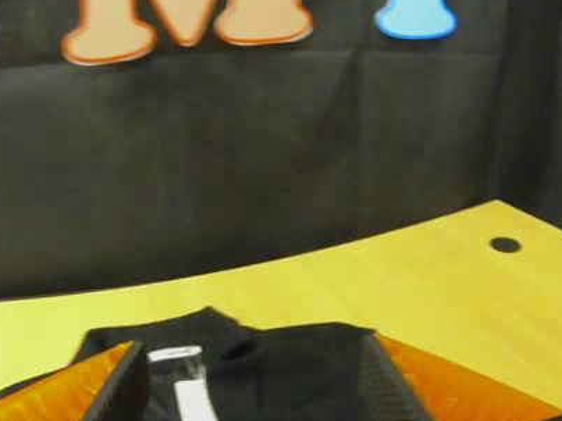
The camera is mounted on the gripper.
Which one is farther, camera-wise: the surface at [189, 143] or the surface at [476, 172]?
a: the surface at [189, 143] b: the surface at [476, 172]
b
Distance of the surface at [367, 96] from the lens?
a: 0.62 meters b: 2.28 meters c: 0.32 meters d: 1.19 meters
a
Give the depth of the surface at [283, 117] relative to the camera.
a: 0.12 meters b: 0.27 meters c: 0.06 meters d: 0.58 meters
d
i need the depth for the surface at [152, 350]
a: 0.71 meters b: 0.26 meters c: 0.43 meters
c
How much distance lies between the surface at [212, 310] and the surface at [476, 172], point to point?
a: 0.58 meters b: 0.28 meters
a
I'd like the distance from the camera to the surface at [212, 310].
a: 1.58 meters b: 2.86 meters c: 0.48 meters d: 0.87 meters
c
what is distance between the surface at [63, 323] and the surface at [152, 350]
a: 0.06 meters b: 0.20 meters c: 0.09 meters d: 0.13 meters
d
How far from the surface at [189, 143] is the surface at [367, 96]?
a: 0.52 meters b: 0.27 meters
b
